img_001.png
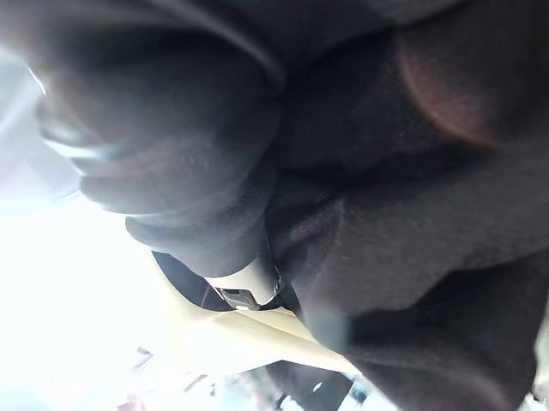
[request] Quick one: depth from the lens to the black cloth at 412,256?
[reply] 80 millimetres
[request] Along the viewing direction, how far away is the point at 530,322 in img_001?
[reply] 77 millimetres
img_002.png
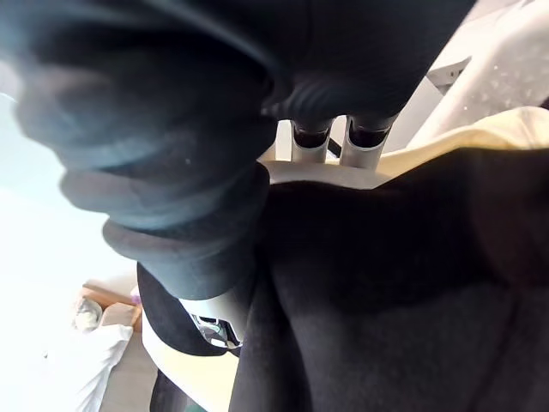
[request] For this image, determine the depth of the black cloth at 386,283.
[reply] 95 millimetres
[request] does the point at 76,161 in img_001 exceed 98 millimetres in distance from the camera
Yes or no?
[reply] no
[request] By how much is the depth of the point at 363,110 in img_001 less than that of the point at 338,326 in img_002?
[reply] 23 millimetres
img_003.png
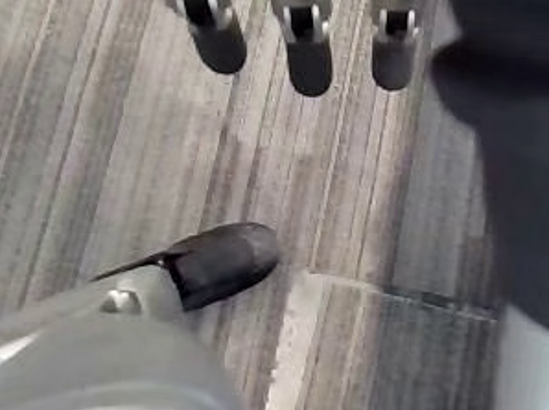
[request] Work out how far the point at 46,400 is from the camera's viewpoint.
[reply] 149 millimetres
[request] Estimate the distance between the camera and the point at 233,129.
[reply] 576 millimetres
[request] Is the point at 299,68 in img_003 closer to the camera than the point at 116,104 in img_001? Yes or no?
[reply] no
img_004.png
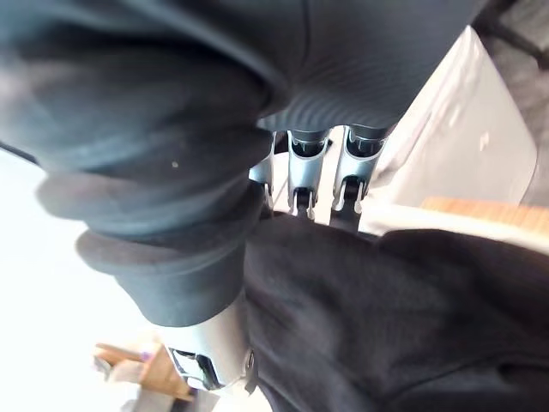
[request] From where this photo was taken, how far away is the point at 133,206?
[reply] 53 millimetres
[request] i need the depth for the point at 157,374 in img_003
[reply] 168 millimetres
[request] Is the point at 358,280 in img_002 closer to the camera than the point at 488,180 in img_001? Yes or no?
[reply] no
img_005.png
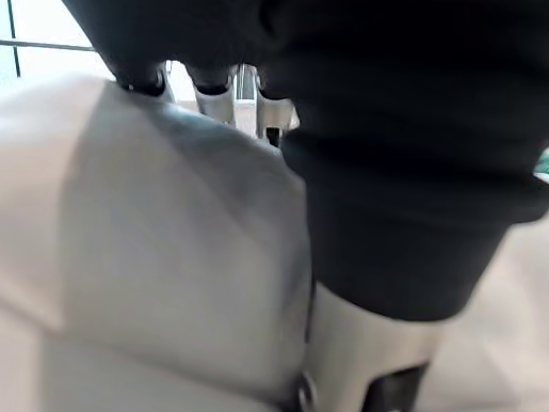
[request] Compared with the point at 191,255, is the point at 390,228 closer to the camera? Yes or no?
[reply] yes
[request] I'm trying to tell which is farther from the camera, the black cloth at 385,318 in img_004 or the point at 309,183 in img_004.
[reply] the point at 309,183 in img_004
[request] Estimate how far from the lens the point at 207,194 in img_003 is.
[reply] 568 millimetres
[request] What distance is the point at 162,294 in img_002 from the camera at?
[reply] 108 millimetres
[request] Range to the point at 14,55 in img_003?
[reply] 565 millimetres
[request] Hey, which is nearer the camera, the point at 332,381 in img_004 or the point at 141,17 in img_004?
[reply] the point at 141,17 in img_004
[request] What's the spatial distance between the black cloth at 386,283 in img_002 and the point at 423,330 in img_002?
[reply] 21 millimetres
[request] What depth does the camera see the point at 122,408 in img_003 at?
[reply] 142 millimetres
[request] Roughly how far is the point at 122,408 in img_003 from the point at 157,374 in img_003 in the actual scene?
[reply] 27 millimetres
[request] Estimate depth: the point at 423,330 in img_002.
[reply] 93 millimetres
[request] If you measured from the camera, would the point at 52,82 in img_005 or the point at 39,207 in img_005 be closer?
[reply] the point at 39,207 in img_005
